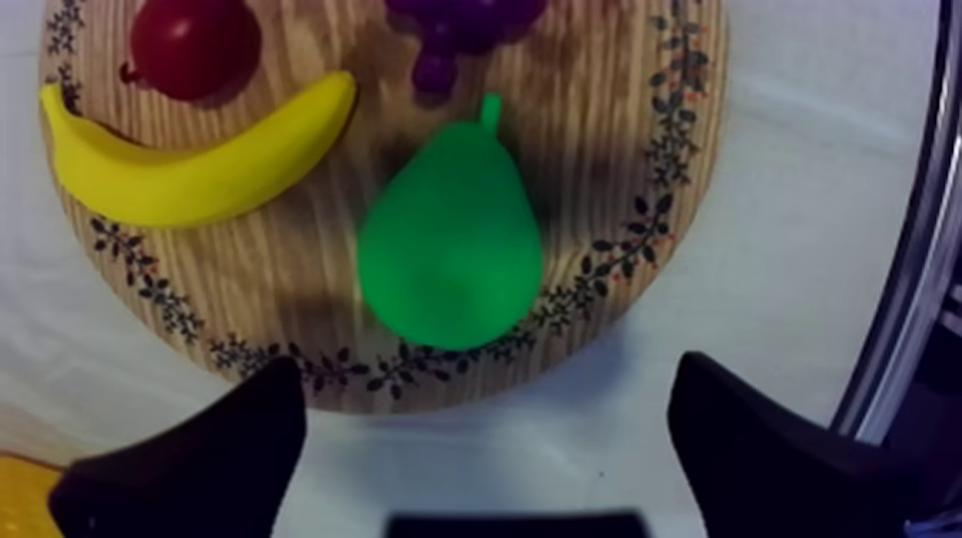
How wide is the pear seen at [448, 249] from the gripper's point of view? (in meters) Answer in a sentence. The width across the pear seen at [448, 249] works out to 0.069 meters.
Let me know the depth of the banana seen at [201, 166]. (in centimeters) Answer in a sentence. From the lens, the banana seen at [201, 166] is about 20.3 centimeters away.
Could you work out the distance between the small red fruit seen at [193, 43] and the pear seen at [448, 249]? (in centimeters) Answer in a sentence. The straight-line distance between the small red fruit seen at [193, 43] and the pear seen at [448, 249] is 12.9 centimeters.
